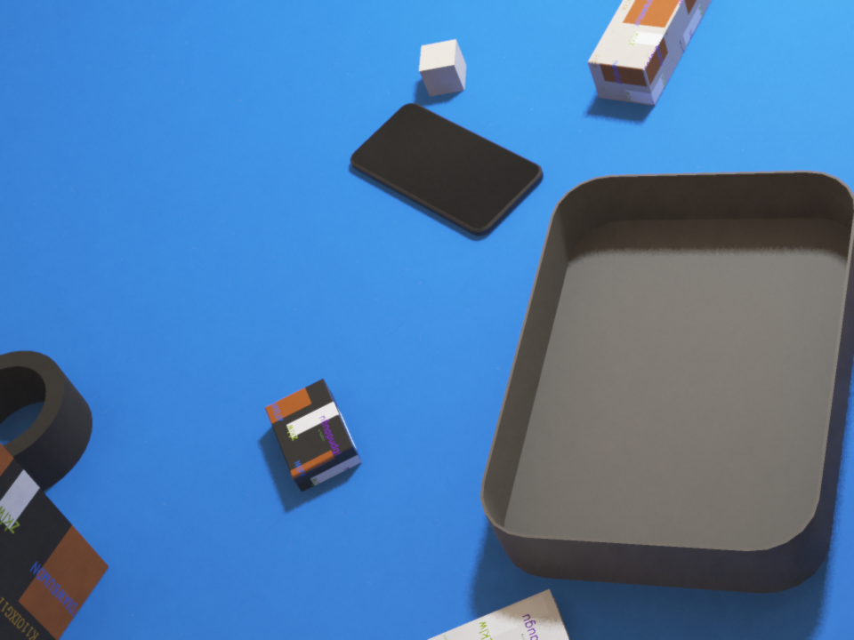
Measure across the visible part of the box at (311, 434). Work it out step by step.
True span ≈ 4.8 cm
Opposite edges: (281, 448), (343, 421)
Span in pixels = √((343 − 281)² + (448 − 421)²) = 68 px
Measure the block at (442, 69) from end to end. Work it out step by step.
True span ≈ 4.2 cm
Opposite edges: (437, 42), (447, 92)
Span in pixels = √((447 − 437)² + (92 − 42)²) = 51 px
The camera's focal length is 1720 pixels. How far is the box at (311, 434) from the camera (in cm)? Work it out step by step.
Distance from the camera = focal length × true span / span in pixels = 1720 × 4.8 / 68 = 121.4 cm
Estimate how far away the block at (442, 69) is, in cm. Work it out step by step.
Distance from the camera = focal length × true span / span in pixels = 1720 × 4.2 / 51 = 141.6 cm
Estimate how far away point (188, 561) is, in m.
1.216
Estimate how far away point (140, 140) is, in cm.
152.0
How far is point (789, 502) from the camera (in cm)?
109.4
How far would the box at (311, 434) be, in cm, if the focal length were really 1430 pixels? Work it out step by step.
Distance from the camera = focal length × true span / span in pixels = 1430 × 4.8 / 68 = 100.9 cm
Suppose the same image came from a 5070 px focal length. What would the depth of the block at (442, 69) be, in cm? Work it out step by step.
Distance from the camera = focal length × true span / span in pixels = 5070 × 4.2 / 51 = 417.5 cm
